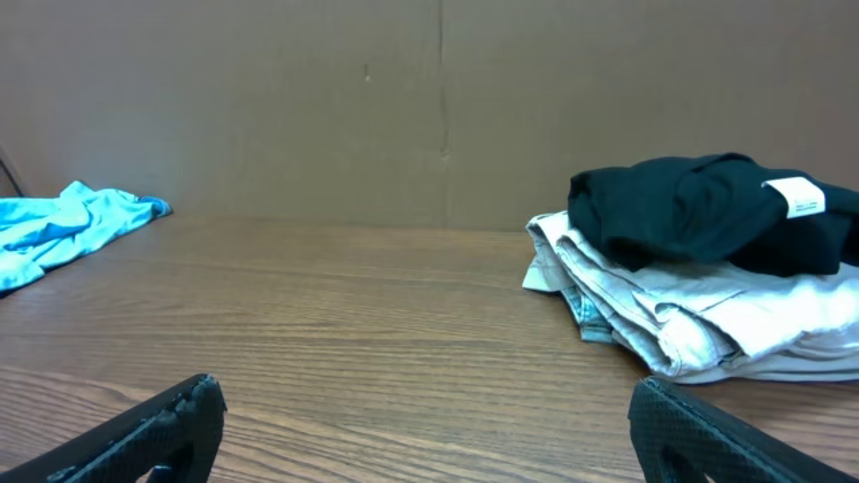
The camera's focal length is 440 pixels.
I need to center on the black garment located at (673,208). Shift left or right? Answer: right
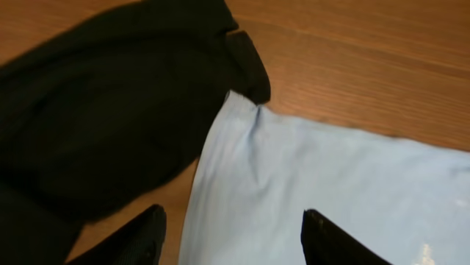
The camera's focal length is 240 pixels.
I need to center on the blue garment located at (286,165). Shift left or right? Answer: right
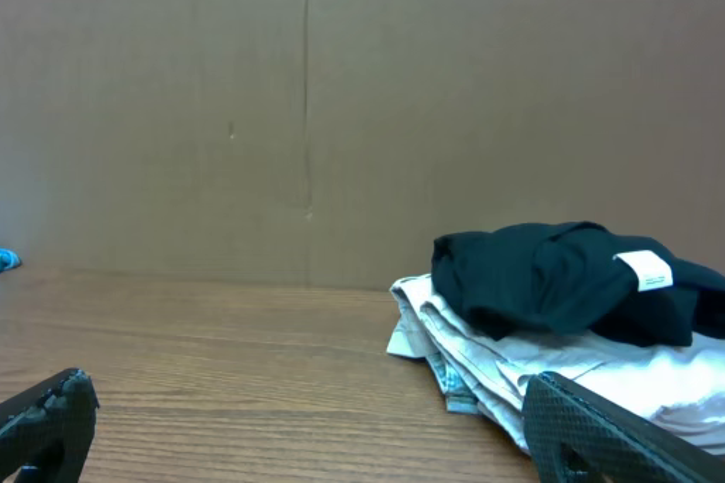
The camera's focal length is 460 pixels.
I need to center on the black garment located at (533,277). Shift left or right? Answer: right
